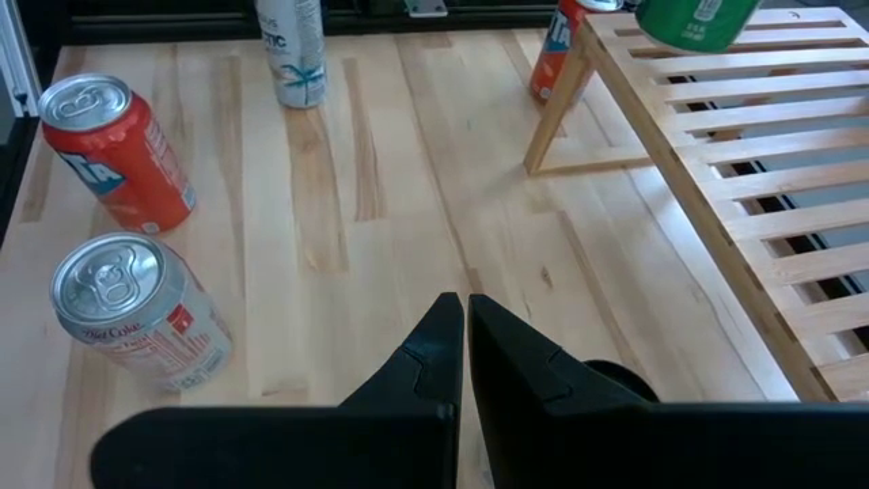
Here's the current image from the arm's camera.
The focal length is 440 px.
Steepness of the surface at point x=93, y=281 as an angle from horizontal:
6 deg
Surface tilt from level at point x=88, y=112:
4 deg
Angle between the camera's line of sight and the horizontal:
58 deg
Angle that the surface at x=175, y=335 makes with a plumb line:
2 deg
